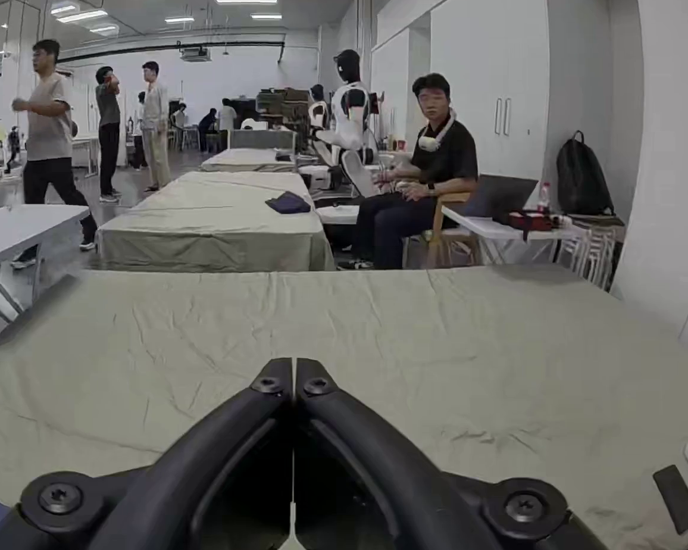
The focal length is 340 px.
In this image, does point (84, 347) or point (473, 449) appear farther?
point (84, 347)

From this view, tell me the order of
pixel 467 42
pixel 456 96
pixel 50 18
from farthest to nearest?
pixel 50 18
pixel 456 96
pixel 467 42

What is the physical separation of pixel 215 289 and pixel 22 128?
290.14 inches

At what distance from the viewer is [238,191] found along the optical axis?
7.424 feet

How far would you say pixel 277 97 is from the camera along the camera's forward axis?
244.76 inches

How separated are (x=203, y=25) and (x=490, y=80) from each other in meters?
6.518

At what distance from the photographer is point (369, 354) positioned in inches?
30.90

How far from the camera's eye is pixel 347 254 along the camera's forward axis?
7.951 ft

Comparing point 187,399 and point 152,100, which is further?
point 152,100

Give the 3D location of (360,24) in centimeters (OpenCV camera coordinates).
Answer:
(46.9, -481.1, 534.2)

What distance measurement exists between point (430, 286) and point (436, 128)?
1071 millimetres

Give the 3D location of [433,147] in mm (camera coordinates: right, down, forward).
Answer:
(517, -692, 1765)

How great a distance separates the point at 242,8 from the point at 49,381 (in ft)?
25.335

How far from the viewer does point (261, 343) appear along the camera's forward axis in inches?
30.84

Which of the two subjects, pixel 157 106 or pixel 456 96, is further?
pixel 157 106

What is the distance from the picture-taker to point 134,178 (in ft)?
15.976

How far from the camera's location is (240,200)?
79.98 inches

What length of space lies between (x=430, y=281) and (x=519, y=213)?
1.750 ft

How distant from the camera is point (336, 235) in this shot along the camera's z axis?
2.457 metres

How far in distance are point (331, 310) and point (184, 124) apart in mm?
7117

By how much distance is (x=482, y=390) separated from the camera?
26.89 inches

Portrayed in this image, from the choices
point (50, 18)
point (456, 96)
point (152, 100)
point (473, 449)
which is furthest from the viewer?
point (50, 18)

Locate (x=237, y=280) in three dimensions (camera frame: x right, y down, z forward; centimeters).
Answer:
(-33.9, 2.4, 104.7)
